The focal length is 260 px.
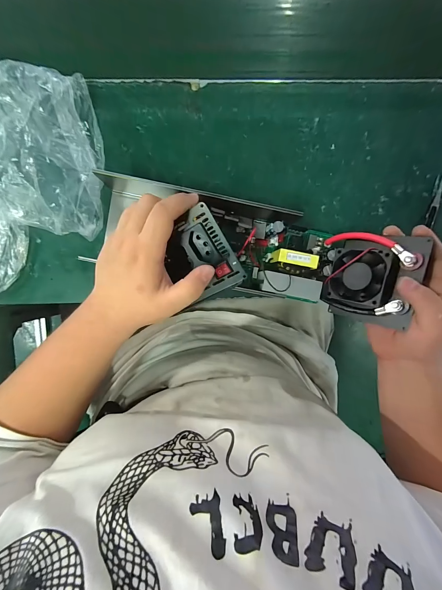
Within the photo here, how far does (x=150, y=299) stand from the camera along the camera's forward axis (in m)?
0.234

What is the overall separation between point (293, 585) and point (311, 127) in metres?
0.453

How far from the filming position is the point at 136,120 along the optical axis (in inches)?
13.42

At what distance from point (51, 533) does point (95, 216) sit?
0.297 m

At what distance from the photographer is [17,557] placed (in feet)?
0.471

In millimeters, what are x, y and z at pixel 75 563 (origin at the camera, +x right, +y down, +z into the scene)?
(-85, 156, 141)

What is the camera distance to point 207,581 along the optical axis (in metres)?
0.139

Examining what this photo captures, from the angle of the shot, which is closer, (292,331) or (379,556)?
(379,556)

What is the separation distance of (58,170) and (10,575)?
1.059 feet

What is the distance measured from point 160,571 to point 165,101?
461 mm

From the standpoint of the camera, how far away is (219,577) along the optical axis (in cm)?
14.1

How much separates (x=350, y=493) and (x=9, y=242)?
45.9cm

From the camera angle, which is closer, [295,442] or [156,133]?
[295,442]

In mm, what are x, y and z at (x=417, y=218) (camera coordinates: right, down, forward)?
(275, -107, 367)

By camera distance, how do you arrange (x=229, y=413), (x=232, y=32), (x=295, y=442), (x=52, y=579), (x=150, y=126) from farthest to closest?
1. (x=232, y=32)
2. (x=150, y=126)
3. (x=229, y=413)
4. (x=295, y=442)
5. (x=52, y=579)

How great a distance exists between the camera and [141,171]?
339 millimetres

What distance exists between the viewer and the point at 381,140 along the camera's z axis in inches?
14.20

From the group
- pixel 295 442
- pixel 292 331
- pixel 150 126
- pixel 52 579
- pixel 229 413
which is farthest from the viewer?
pixel 292 331

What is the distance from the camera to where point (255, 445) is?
222 mm

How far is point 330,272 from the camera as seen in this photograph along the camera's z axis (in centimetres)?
31.3

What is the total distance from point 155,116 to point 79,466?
0.399 metres

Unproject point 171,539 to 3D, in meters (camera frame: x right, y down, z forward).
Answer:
(-0.031, 0.154, 0.155)
